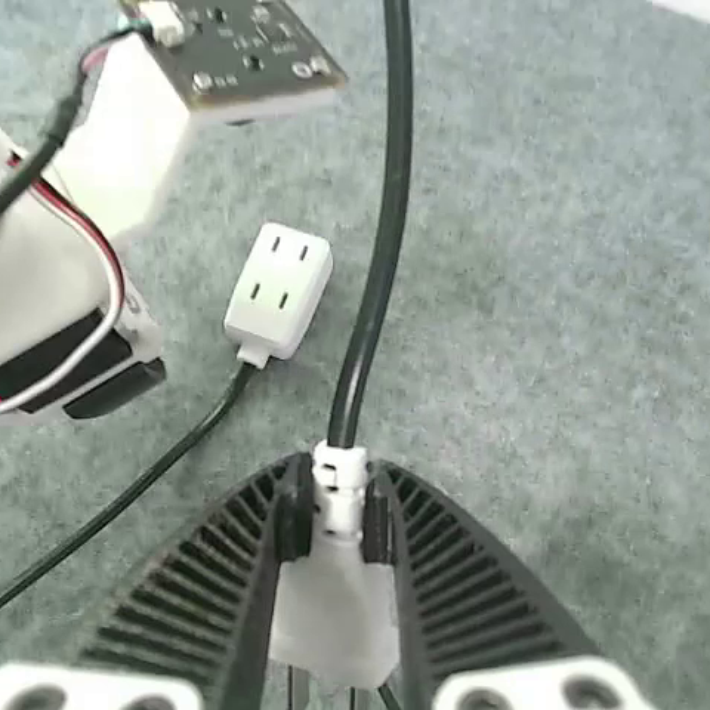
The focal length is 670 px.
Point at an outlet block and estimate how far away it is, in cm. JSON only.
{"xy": [281, 289], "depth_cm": 27.3}
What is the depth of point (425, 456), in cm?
25.2
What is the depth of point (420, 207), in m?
0.307
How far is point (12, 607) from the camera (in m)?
0.224
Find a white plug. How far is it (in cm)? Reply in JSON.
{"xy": [332, 568], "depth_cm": 13.0}
